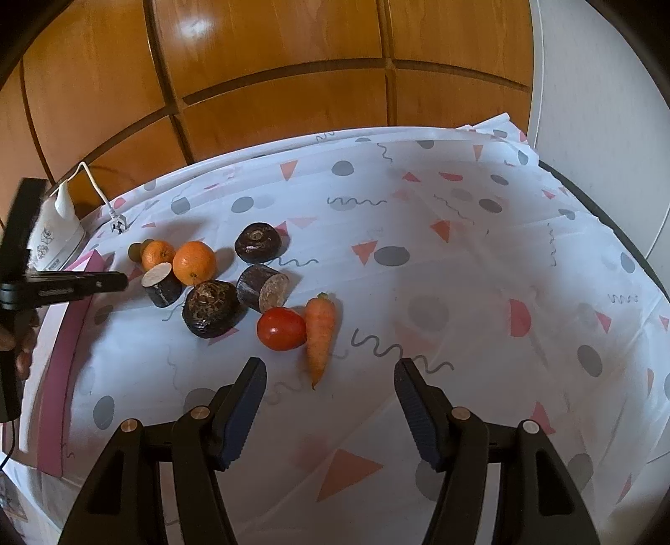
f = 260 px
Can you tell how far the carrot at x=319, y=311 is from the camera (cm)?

16.3 cm

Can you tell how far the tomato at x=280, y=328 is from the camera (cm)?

15.6 cm

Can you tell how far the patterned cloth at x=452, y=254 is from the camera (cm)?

20.8 cm

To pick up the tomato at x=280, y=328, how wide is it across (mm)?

32 mm

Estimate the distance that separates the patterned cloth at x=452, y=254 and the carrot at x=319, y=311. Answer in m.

0.131 m

